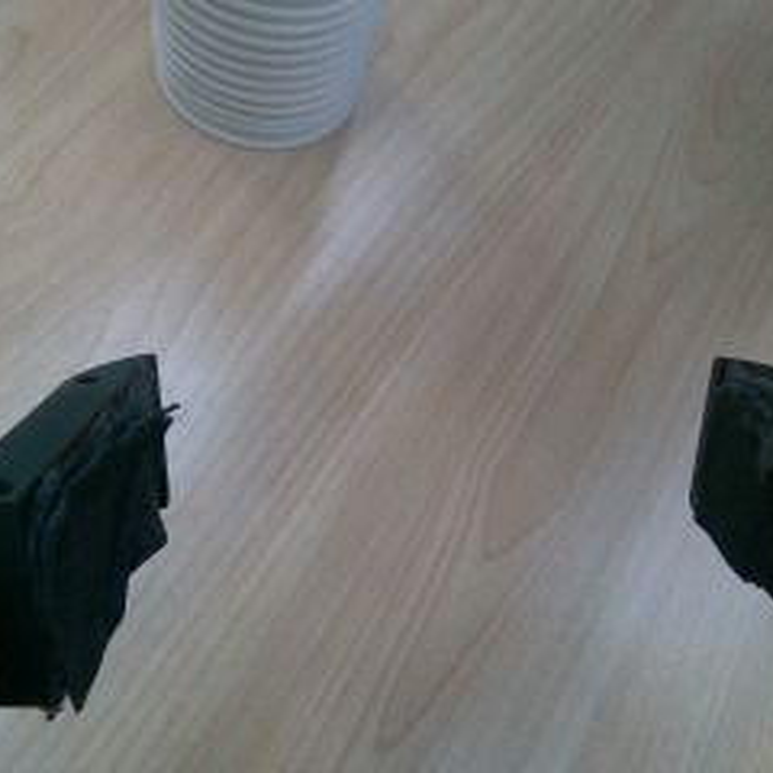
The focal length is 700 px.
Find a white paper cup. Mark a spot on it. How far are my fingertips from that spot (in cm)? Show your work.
Where the fingertips would meet: pixel (423, 399), depth ≈ 11.2 cm
White paper cup: pixel (262, 59), depth ≈ 20.1 cm
Forward = object depth - fingertip depth = 20.1 - 11.2 = 8.9 cm
Right of the fingertips ≈ -3.8 cm
Down from the fingertips ≈ -9.7 cm
Total distance = sqrt(forward^2 + right^2 + down^2) = sqrt(8.9^2 + (-3.8)^2 + (-9.7)^2) = 13.7 cm
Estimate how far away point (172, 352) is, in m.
0.204
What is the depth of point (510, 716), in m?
0.186
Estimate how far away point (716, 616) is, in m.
0.207
